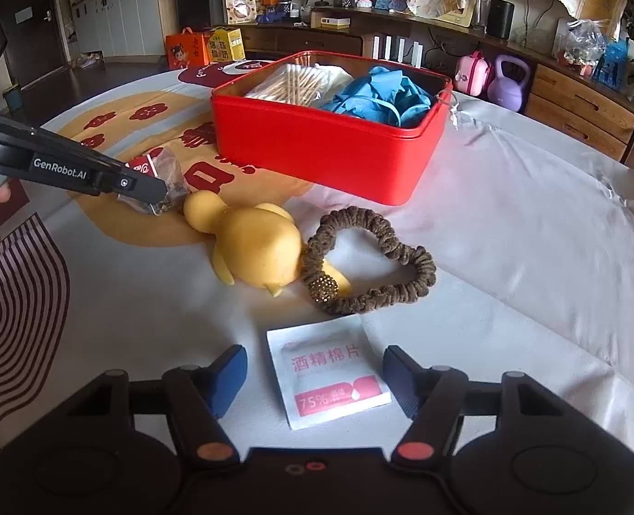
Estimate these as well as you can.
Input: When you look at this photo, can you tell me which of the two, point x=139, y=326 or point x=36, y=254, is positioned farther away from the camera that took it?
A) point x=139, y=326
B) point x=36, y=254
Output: B
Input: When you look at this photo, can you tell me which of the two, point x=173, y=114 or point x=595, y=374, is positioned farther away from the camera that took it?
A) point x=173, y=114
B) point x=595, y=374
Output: A
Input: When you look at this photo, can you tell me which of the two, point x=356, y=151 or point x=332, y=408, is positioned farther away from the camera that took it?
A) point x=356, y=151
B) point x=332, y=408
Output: A
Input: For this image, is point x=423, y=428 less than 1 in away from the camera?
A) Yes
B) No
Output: B
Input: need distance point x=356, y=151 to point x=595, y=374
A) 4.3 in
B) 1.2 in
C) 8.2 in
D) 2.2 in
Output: C
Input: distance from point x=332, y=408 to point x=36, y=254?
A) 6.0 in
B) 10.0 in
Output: B
